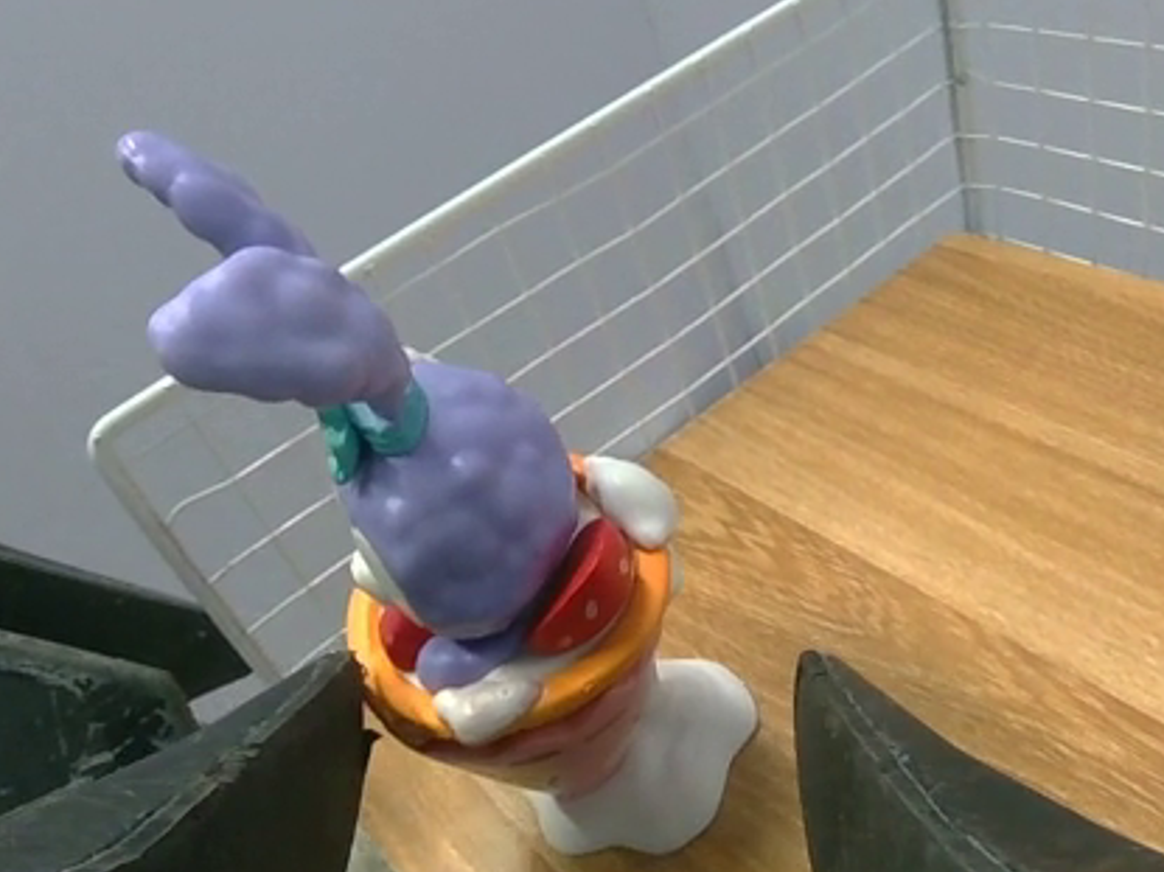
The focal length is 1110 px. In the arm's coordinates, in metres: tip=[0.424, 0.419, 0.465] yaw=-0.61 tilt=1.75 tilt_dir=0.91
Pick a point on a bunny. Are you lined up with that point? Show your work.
Bunny: at (497, 508)
Going straight down, the gripper lands at: (647, 821)
Error right in the picture: about 0.009 m (measured parallel to the ground, though from here the point appears left of the landing spot)
Error up in the picture: about -0.020 m (measured parallel to the ground, though from here the point appears above the landing spot)
Picture right, in the arm's axes = (cos(yaw), sin(yaw)) = (cos(-0.61), sin(-0.61)) = (0.820, -0.573)
Picture up, in the arm's axes = (-sin(yaw), cos(yaw)) = (0.573, 0.820)
Move = error right * picture right + error up * picture up = 0.009 * (0.820, -0.573) + (-0.020) * (0.573, 0.820) = (-0.004, -0.022) m
Target = tip + move = (0.424, 0.419) + (-0.004, -0.022) = (0.420, 0.397) m
Length of the move = sqrt((-0.004)^2 + (-0.022)^2) = 0.022 m
Lined up (within 0.02 m)? 0.022 >= 0.02, so no
